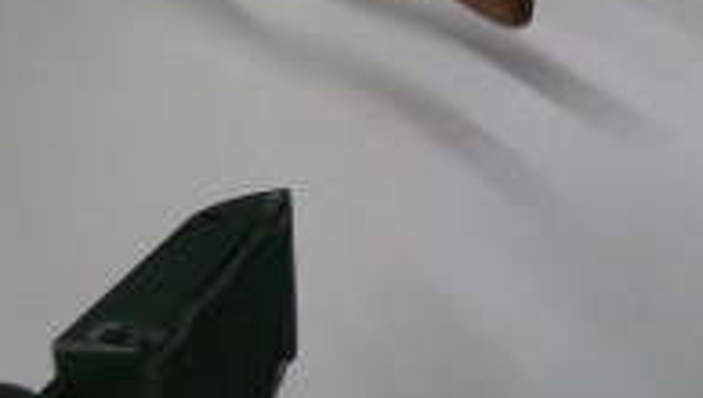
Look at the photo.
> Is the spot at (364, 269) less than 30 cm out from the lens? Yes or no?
Yes
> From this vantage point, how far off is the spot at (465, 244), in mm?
168 mm
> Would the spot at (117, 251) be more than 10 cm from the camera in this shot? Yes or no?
Yes
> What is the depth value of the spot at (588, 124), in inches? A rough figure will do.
7 in
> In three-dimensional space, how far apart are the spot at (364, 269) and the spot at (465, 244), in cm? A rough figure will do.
2 cm
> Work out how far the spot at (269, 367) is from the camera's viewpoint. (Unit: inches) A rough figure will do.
3 in
